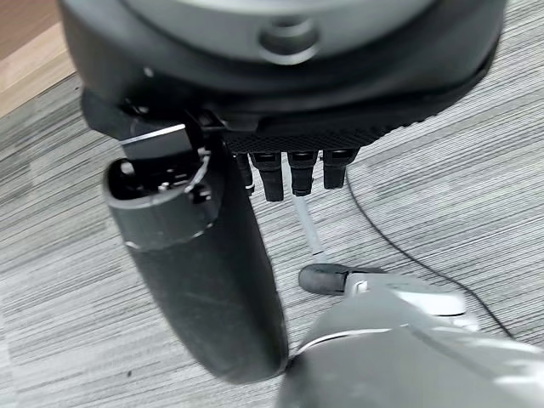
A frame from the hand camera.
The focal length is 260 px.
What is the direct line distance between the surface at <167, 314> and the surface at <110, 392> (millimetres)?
830 millimetres
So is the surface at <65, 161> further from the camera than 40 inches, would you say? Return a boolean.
False
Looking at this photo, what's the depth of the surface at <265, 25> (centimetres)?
4.4 centimetres
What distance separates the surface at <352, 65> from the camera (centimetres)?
4.8 centimetres
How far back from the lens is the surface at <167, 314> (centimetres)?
7.7 centimetres
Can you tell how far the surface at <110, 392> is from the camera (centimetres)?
66.5 centimetres
